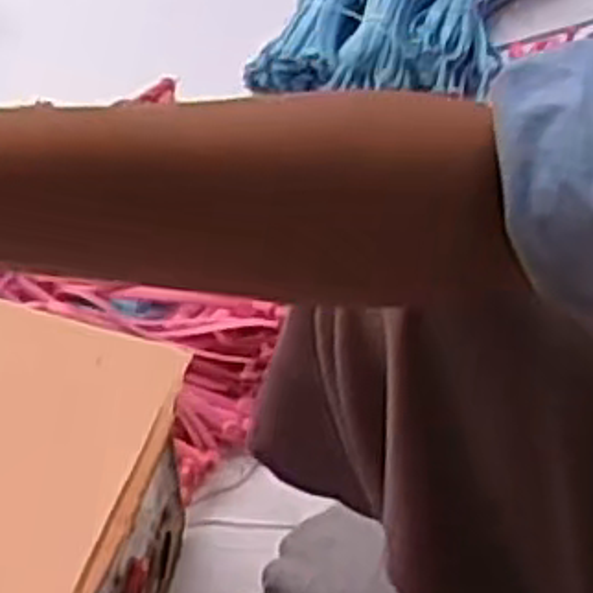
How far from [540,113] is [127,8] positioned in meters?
1.033

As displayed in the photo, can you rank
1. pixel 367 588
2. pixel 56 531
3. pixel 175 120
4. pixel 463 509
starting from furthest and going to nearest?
1. pixel 367 588
2. pixel 56 531
3. pixel 463 509
4. pixel 175 120

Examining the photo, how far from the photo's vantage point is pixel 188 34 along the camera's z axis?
1329 mm

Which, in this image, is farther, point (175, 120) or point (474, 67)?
point (474, 67)

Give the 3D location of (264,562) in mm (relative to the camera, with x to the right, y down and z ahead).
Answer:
(-21, 173, 746)

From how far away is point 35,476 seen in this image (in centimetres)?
51.3

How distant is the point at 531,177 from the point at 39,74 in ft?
3.642

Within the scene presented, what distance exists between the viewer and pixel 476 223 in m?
0.329

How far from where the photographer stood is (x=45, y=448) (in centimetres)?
51.4

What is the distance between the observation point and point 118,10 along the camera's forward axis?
1.272m

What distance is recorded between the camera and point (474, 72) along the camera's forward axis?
96.4 centimetres

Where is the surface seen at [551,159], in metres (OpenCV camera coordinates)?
(0.071, -0.038, 0.309)

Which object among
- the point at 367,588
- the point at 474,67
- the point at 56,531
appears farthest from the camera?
the point at 474,67

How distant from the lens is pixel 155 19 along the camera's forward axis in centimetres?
129.8

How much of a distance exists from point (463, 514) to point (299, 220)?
19.2 centimetres

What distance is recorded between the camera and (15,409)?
0.510m

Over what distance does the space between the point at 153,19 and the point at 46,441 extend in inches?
34.43

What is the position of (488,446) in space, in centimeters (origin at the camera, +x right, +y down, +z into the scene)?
(7.3, 5.7, 43.4)

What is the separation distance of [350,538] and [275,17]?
0.764 m

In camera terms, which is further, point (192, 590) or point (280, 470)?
point (192, 590)

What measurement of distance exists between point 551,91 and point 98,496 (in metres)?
0.298

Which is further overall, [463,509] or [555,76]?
[463,509]

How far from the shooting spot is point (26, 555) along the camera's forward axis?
50.9 cm
